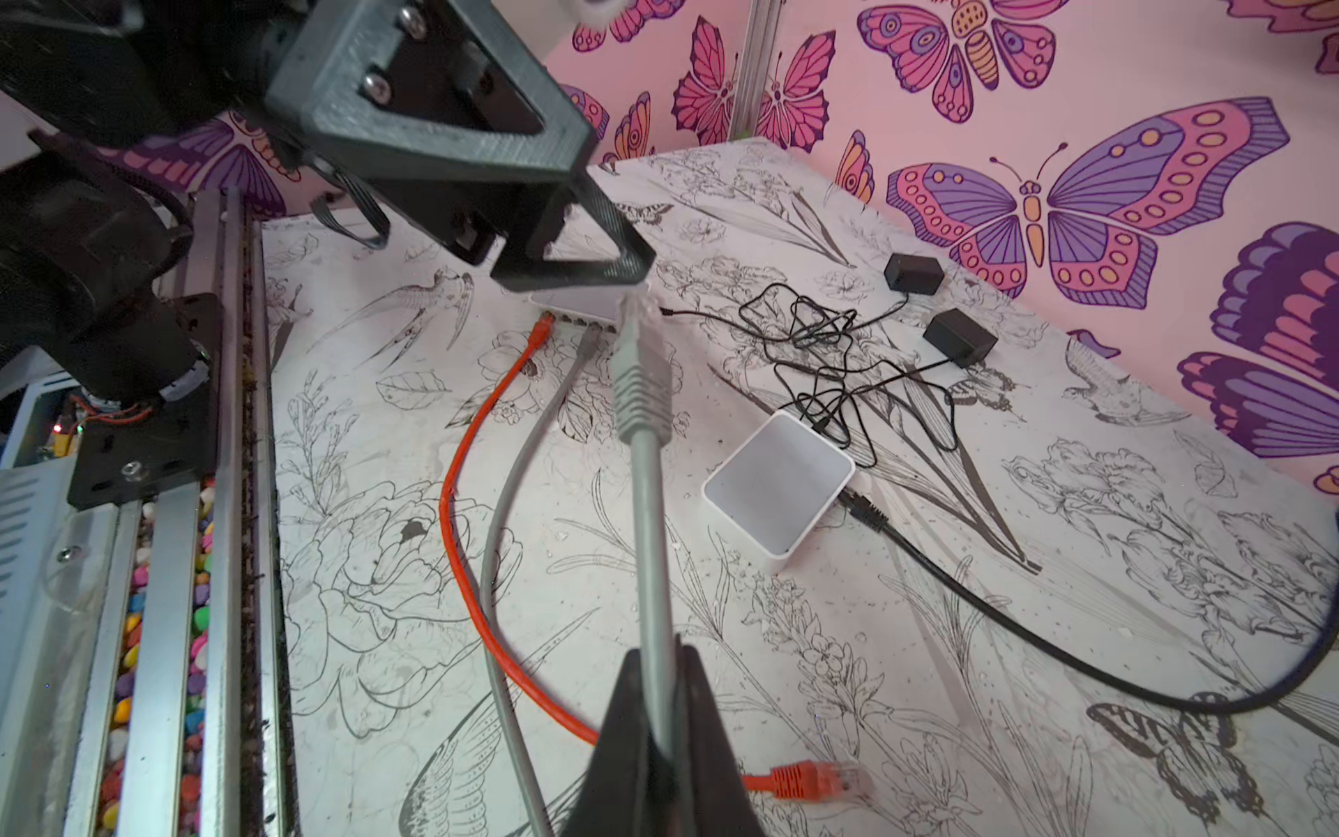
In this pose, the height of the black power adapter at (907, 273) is 3 cm.
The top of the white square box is 2 cm above the tabletop.
